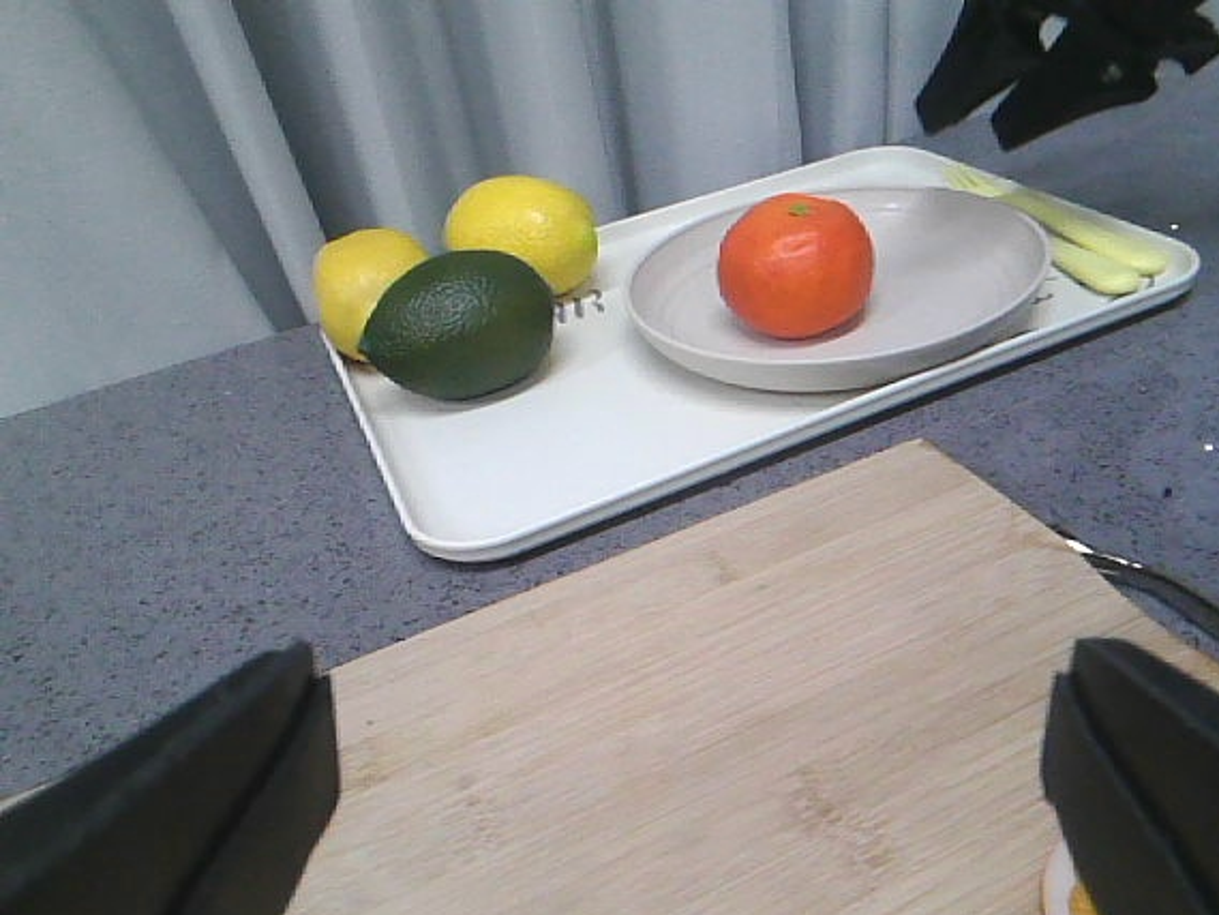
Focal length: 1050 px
If you stood facing the lens, would the yellow lemon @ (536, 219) be on your right compared to the orange @ (798, 258)?
yes

Once the image is turned upside down by a half-turn rotation, is the yellow lemon on the right or left of the orange @ (798, 258)?
right

